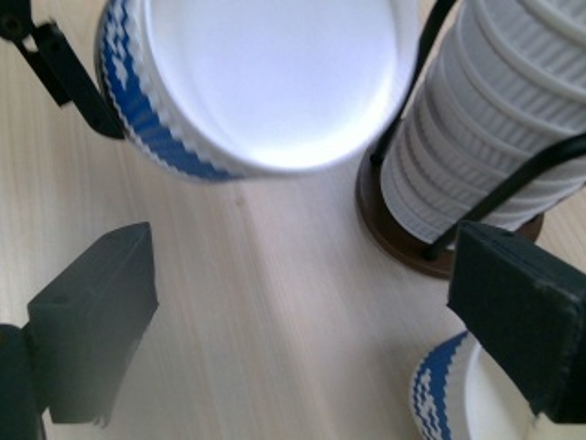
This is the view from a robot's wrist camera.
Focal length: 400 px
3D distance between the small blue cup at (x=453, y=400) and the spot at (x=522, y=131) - 3.6 inches
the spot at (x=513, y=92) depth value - 4.9 inches
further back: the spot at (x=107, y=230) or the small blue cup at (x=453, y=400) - the spot at (x=107, y=230)
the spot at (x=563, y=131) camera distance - 4.9 inches
